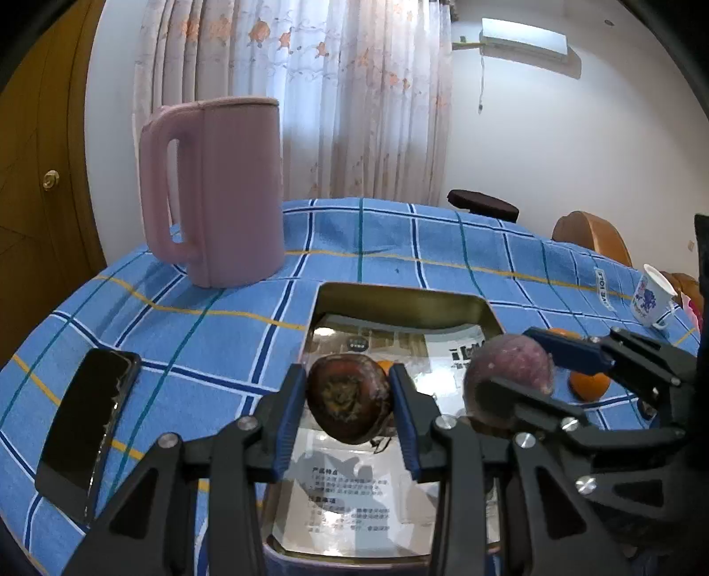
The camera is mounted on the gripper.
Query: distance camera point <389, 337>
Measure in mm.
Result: 237 millimeters
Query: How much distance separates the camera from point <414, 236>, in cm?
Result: 37.7 centimeters
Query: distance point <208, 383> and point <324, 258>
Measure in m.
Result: 0.226 meters
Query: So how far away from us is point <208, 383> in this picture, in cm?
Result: 17.8 centimeters
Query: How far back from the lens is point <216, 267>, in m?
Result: 0.277 meters
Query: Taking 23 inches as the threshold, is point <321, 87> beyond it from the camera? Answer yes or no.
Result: yes
